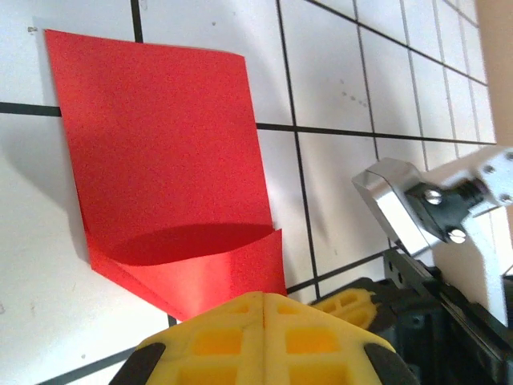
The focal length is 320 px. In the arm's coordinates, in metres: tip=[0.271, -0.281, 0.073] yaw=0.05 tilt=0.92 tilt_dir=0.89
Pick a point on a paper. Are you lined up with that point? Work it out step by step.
Paper: at (160, 143)
Going straight down, the gripper lands at: (167, 289)
Offset right in the picture ≈ -0.006 m
Offset up in the picture ≈ 0.065 m
Picture right, in the arm's axes = (cos(yaw), sin(yaw)) = (cos(0.05), sin(0.05)) = (0.999, 0.050)
Picture up, in the arm's axes = (-sin(yaw), cos(yaw)) = (-0.050, 0.999)
Move = offset right · picture right + offset up · picture up = -0.006 · (0.999, 0.050) + 0.065 · (-0.050, 0.999) = (-0.009, 0.065) m
Target = tip + move = (0.271, -0.281) + (-0.009, 0.065) = (0.262, -0.216) m
Distance to move = √((-0.009)² + 0.065²) = 0.066 m
Lined up (within 0.02 m)? 0.066 ≥ 0.02, so no
